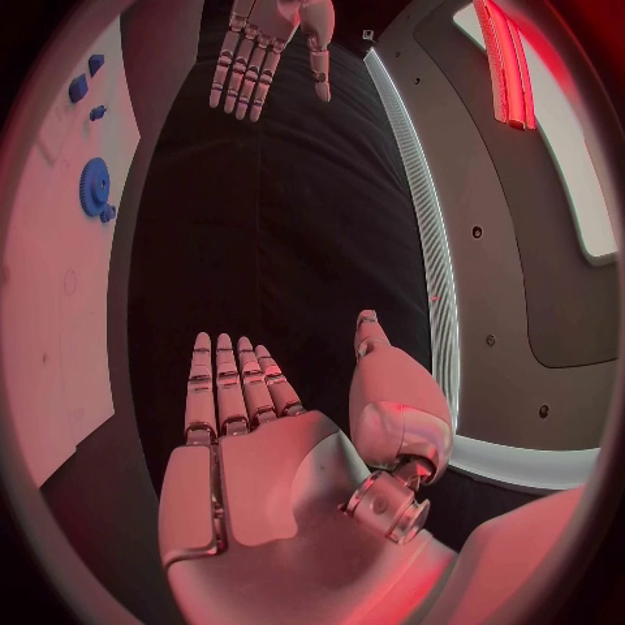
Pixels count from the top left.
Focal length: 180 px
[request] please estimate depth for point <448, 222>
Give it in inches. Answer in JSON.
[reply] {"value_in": 44.9}
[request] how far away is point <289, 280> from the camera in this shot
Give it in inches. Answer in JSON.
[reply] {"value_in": 27.7}
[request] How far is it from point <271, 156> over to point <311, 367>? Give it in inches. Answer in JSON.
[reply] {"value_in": 31.7}
